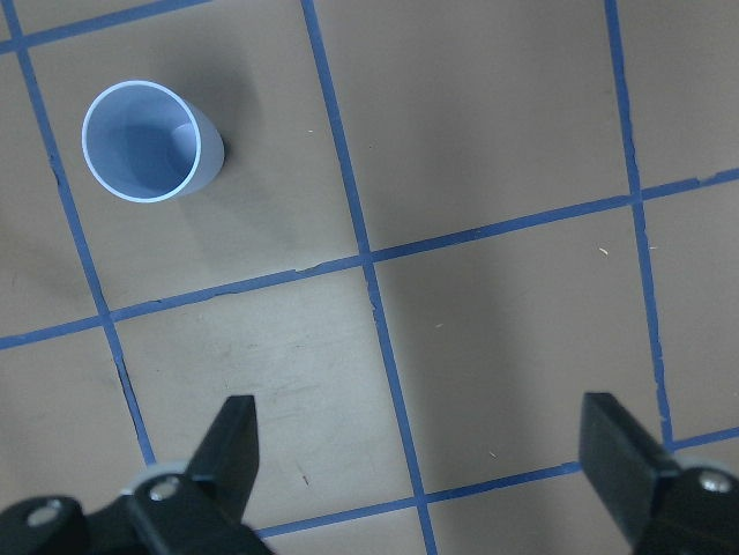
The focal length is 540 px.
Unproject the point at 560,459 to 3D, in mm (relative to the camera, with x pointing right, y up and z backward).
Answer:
(170, -172, -505)

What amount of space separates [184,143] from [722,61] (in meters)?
0.452

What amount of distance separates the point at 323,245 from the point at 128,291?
0.177 m

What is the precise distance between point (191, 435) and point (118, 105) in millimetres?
293

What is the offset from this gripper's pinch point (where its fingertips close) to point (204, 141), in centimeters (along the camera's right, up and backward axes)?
(-12.9, 12.9, -20.7)

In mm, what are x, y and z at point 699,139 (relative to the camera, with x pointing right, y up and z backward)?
(271, 115, -456)

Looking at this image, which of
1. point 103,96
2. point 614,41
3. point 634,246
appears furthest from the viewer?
point 634,246

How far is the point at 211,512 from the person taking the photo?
0.307 feet

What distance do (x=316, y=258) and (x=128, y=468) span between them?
0.876ft

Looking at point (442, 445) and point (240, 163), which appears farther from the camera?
point (442, 445)

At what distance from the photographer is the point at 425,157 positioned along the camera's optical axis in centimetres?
45.6

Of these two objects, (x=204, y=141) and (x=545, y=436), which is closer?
(x=204, y=141)

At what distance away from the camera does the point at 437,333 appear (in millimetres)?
483

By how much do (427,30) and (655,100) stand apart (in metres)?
0.198

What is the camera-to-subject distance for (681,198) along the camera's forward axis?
0.464 m

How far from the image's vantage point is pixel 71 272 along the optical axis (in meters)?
0.471

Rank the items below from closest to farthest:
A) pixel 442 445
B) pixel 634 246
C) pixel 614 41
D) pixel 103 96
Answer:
pixel 103 96, pixel 614 41, pixel 634 246, pixel 442 445

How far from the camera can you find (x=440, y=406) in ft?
1.624

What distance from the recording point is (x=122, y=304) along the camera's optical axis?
476 mm

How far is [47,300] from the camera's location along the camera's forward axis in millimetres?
475

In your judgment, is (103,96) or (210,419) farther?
(210,419)

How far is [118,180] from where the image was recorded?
37.4 centimetres

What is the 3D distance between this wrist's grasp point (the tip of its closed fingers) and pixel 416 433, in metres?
0.357

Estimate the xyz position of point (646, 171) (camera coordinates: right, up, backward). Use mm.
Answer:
(228, 89, -460)

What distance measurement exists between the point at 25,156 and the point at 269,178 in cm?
20.6

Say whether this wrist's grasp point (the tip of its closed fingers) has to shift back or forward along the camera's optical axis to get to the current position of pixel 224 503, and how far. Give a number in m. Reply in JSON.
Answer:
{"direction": "back", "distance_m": 0.047}

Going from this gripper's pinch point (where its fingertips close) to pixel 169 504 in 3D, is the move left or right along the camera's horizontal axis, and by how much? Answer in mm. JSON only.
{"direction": "left", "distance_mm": 48}
